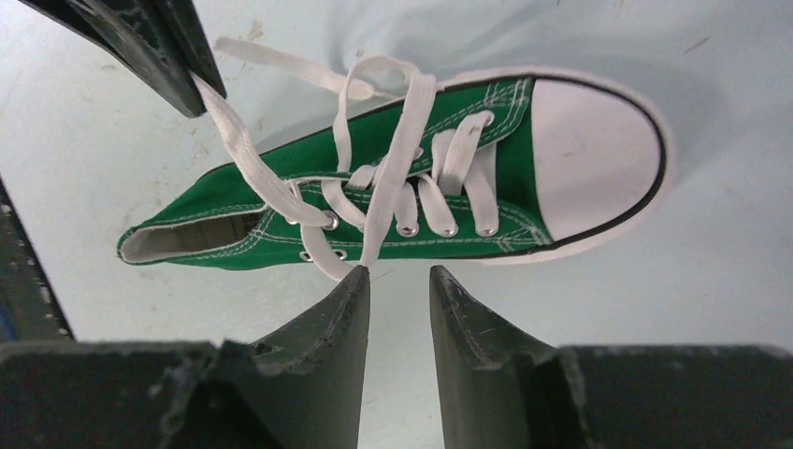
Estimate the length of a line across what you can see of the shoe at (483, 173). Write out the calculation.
Actual span ≈ 17.0 cm
Edge pixels: (230, 154), (668, 187)
Span in pixels = √((668 − 230)² + (187 − 154)²) = 439 px
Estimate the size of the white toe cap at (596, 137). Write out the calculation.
Actual span ≈ 5.6 cm
Edge pixels: (592, 88), (604, 223)
Span in pixels = √((604 − 592)² + (223 − 88)²) = 136 px
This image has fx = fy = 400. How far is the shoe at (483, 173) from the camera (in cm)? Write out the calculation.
Distance from the camera = focal length × actual span / span in pixels = 400 × 17.0 / 439 = 15.5 cm
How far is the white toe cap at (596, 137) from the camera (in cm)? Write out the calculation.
Distance from the camera = focal length × actual span / span in pixels = 400 × 5.6 / 136 = 16.5 cm
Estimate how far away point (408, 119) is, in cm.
16.4
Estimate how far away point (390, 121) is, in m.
0.199
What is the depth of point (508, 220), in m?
0.170
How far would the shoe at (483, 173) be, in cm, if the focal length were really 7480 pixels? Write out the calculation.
Distance from the camera = focal length × actual span / span in pixels = 7480 × 17.0 / 439 = 289.7 cm
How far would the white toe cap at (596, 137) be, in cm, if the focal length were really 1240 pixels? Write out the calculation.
Distance from the camera = focal length × actual span / span in pixels = 1240 × 5.6 / 136 = 51.1 cm
